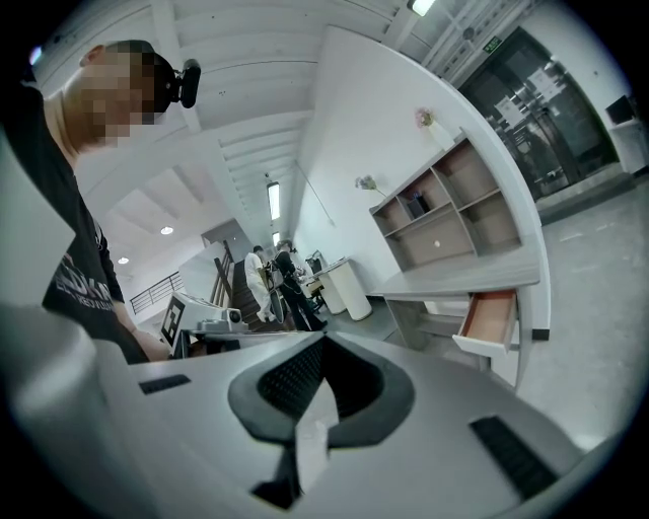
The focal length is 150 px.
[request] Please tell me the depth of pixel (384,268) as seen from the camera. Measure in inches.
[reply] Approximately 60.9in.
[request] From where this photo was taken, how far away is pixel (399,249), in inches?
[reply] The camera is 44.7in from pixel (399,249).
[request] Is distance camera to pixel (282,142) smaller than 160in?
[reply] Yes.
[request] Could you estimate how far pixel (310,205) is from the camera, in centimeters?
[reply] Depth: 252.5cm.
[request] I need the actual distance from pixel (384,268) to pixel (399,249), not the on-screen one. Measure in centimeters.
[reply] Estimated: 44.8cm.
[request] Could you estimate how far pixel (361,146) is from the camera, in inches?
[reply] About 43.3in.
